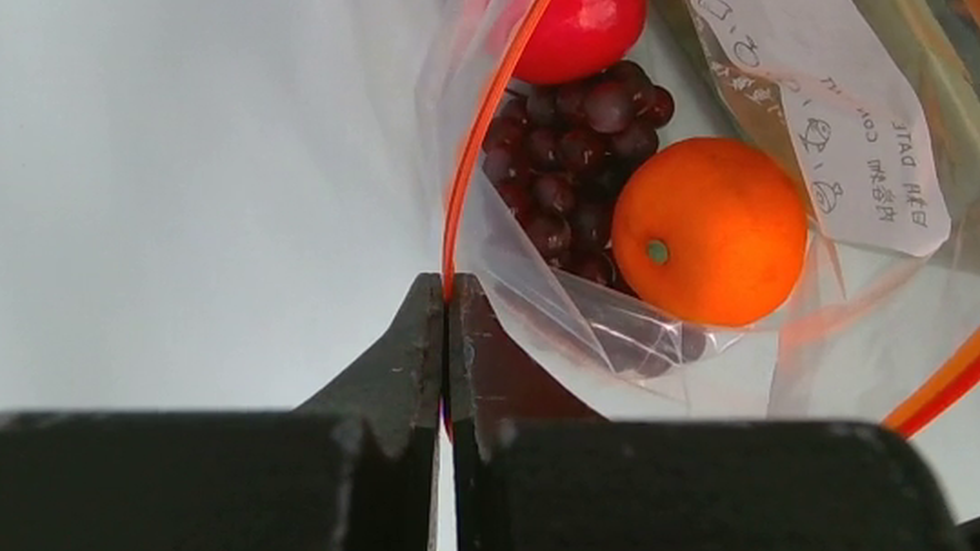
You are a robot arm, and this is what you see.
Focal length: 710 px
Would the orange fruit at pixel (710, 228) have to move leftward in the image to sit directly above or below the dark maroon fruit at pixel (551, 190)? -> Yes
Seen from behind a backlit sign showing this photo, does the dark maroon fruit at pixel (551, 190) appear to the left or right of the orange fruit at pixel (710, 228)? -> Right
